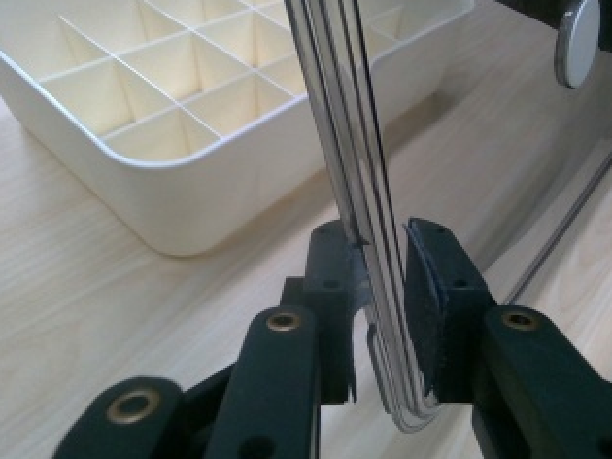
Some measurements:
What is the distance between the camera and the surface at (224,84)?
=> Around 25.6cm.
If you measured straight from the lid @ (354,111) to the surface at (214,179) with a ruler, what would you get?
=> Around 13.7cm.
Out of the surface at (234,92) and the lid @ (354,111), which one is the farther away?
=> The surface at (234,92).
